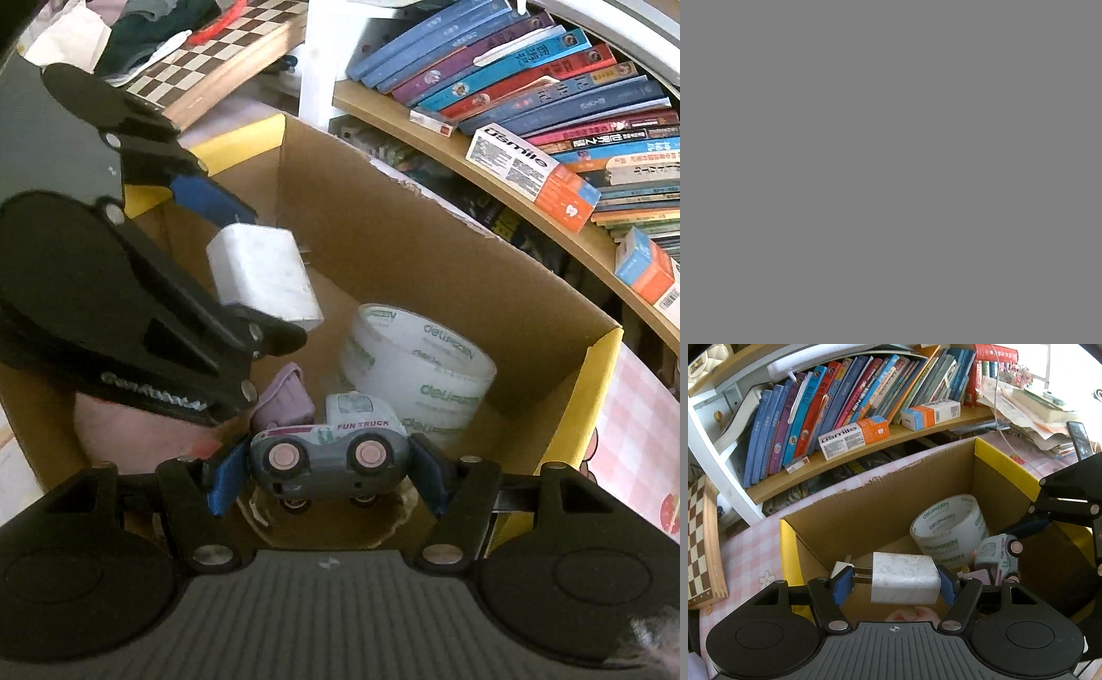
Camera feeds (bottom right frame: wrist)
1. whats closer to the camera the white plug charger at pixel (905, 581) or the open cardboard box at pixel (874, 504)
The white plug charger.
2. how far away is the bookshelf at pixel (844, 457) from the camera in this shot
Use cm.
36 centimeters.
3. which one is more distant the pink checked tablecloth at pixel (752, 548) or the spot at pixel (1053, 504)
The pink checked tablecloth at pixel (752, 548).
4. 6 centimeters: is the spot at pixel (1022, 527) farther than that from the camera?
Yes.
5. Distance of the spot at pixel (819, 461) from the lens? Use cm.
36 centimeters.
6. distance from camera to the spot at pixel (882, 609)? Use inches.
8 inches.
